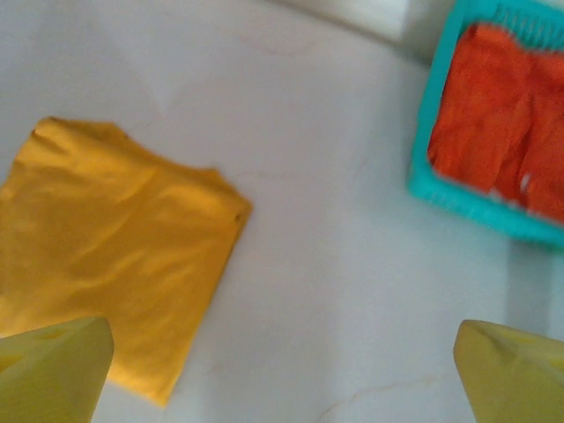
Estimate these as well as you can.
Work out which of point (x=515, y=356) and the folded mustard-yellow t-shirt at (x=115, y=256) is closer to the camera. Use a full sentence.
Measured from the camera, the closer of point (x=515, y=356) and the folded mustard-yellow t-shirt at (x=115, y=256) is point (x=515, y=356).
Work out which of point (x=434, y=282) and point (x=18, y=213) is closer to the camera. Use a full sentence.
Measured from the camera, the closer of point (x=434, y=282) and point (x=18, y=213) is point (x=18, y=213).
Please determine how far apart point (x=392, y=216) and the folded mustard-yellow t-shirt at (x=115, y=256) are. [mm] Use a full sentence.
Going straight from point (x=392, y=216) to the folded mustard-yellow t-shirt at (x=115, y=256) covers 308 millimeters.
Kindly provide the distance between point (x=515, y=356) and point (x=434, y=282). [mm] Use a full sentence.
The straight-line distance between point (x=515, y=356) and point (x=434, y=282) is 349 millimeters.
How far is point (x=195, y=30) away from point (x=18, y=213) in mm? Use a full sentence.
The estimated distance from point (x=18, y=213) to point (x=195, y=30) is 299 millimeters.
